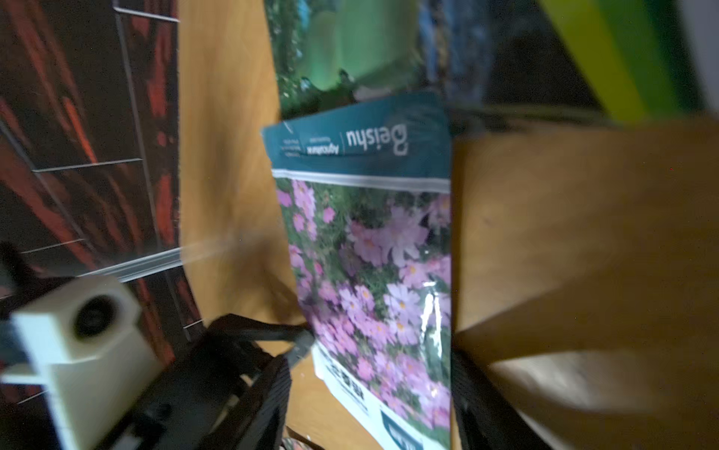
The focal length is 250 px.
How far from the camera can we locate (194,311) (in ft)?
2.481

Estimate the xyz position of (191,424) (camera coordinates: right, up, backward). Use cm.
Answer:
(-10.7, -11.6, -15.6)

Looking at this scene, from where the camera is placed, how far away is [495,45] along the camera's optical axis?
6.2 cm

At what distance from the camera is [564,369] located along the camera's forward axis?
70 mm

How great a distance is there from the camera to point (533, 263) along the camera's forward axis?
2.73 inches

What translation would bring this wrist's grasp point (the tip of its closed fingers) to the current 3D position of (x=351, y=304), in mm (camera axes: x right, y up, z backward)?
(-7, 12, -35)

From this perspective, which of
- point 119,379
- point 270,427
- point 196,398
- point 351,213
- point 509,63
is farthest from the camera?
point 196,398

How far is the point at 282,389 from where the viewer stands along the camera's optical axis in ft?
0.309

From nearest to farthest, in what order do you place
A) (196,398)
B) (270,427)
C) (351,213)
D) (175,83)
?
(270,427)
(351,213)
(196,398)
(175,83)

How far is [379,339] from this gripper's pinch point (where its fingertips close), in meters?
0.026

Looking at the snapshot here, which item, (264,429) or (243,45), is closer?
(264,429)

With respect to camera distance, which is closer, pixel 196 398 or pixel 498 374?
pixel 498 374

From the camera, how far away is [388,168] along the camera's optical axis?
9.1 cm

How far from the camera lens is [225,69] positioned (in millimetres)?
187

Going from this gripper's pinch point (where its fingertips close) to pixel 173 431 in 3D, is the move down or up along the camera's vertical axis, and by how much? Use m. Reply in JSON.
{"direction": "down", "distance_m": 0.061}

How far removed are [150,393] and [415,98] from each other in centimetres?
20.0

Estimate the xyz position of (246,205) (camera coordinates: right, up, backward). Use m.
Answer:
(-0.104, 0.014, -0.222)

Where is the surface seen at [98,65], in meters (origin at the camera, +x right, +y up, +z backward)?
(-0.298, 0.164, -0.282)

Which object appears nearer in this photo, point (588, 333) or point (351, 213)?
point (588, 333)

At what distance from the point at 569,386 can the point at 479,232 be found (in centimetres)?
4.6

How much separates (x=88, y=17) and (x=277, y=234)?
11.23 inches

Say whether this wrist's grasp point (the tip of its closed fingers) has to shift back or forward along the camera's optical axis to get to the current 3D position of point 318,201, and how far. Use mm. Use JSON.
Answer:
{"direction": "forward", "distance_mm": 33}

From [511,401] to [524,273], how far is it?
0.044 metres

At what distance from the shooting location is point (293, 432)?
0.940ft

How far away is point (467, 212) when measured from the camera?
79mm

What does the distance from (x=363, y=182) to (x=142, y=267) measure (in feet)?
2.890

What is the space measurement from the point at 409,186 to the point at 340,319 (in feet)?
0.293
